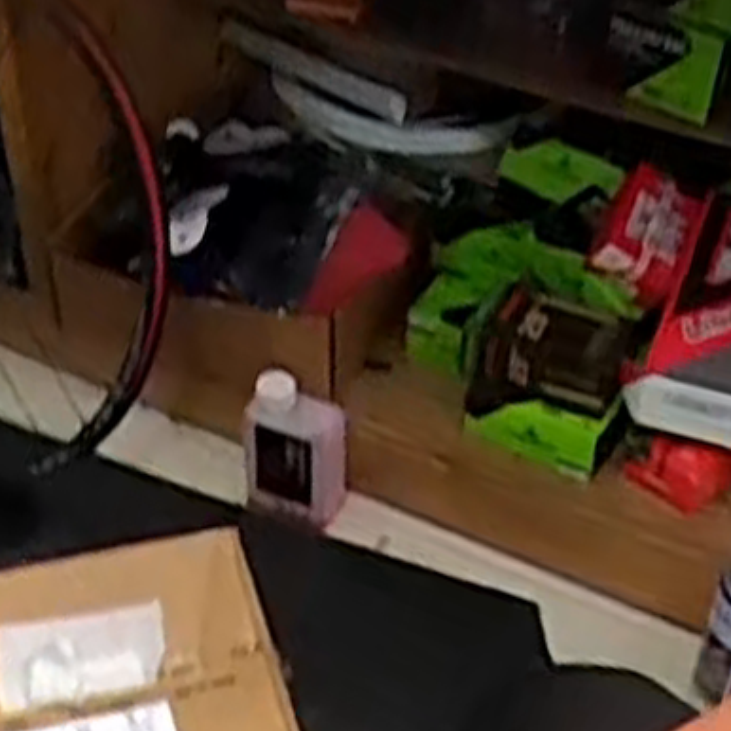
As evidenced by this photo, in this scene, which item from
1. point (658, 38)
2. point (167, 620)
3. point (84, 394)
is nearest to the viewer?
point (167, 620)

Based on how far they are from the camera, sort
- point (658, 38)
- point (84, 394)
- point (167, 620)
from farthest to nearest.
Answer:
point (84, 394), point (658, 38), point (167, 620)

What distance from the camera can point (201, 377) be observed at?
1390 mm

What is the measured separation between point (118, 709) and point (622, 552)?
0.473m

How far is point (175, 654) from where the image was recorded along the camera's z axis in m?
1.074

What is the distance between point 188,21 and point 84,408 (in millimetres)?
438

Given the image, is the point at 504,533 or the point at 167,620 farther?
the point at 504,533

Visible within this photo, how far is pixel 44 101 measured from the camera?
4.029 feet

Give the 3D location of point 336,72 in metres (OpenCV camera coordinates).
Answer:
(-0.030, -0.300, 1.435)

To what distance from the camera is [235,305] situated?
131.6 cm

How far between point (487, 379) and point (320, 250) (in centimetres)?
19.1

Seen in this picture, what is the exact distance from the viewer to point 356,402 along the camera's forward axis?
4.349 ft

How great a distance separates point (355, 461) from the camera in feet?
4.375

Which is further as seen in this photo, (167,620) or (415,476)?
(415,476)

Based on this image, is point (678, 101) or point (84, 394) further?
point (84, 394)

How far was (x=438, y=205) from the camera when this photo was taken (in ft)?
4.629

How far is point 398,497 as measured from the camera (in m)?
1.337

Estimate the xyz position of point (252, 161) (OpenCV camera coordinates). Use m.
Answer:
(-0.104, -0.187, 1.278)

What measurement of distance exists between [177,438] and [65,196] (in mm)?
291

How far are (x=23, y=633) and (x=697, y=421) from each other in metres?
0.588

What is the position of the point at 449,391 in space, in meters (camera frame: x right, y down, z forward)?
(0.081, 0.025, 1.328)

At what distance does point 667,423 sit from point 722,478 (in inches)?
2.82

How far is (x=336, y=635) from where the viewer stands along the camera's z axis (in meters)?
1.267
